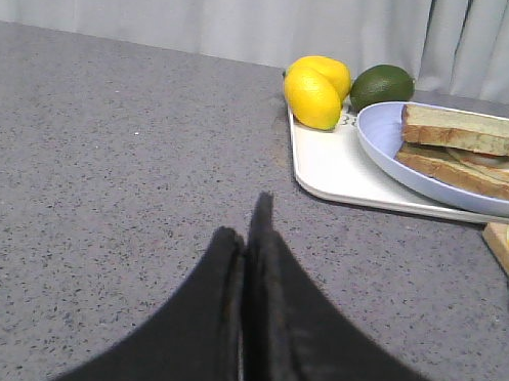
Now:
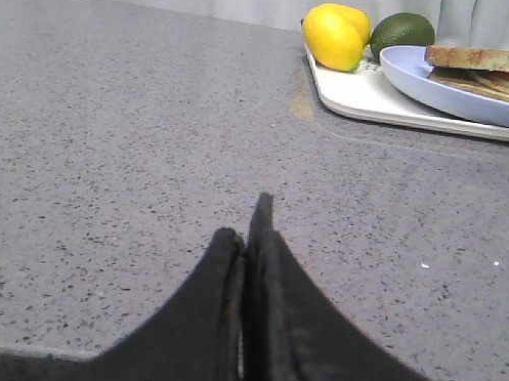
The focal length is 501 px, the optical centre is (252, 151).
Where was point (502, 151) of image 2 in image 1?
[465, 234]
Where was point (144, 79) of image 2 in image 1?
[125, 154]
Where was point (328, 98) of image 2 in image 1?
[302, 181]
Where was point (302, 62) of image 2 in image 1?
[283, 116]
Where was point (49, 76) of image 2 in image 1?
[32, 157]
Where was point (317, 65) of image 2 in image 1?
[297, 123]
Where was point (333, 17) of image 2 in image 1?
[312, 78]
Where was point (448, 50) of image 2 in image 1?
[419, 128]
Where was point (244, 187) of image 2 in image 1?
hidden
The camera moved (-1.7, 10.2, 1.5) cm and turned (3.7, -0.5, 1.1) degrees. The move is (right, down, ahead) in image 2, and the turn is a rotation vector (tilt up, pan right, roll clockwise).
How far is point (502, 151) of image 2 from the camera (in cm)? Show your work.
In image 1: (465, 234)
Lens distortion: small
Without the rotation = (465, 234) rotated by (-3.7, 0.5, -1.1) degrees = (475, 264)
Parallax in y = 264 - 151 = 113 px
Pixels from centre = 264 - 151 = 113 px
Depth = (focal length * move down - pixels from centre * move ahead) / parallax = (501 * 10.2 - 113 * 1.5) / 113 = (5110.2 - 169.5) / 113 = 4940.7 / 113 = 43.7 cm
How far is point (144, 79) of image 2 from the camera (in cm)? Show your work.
In image 1: (125, 154)
Lens distortion: small
Without the rotation = (125, 154) rotated by (-3.7, 0.5, -1.1) degrees = (130, 189)
Parallax in y = 189 - 79 = 110 px
Pixels from centre = 189 - 151 = 38 px
Depth = (focal length * move down - pixels from centre * move ahead) / parallax = (501 * 10.2 - 38 * 1.5) / 110 = (5110.2 - 57) / 110 = 5053.2 / 110 = 45.9 cm
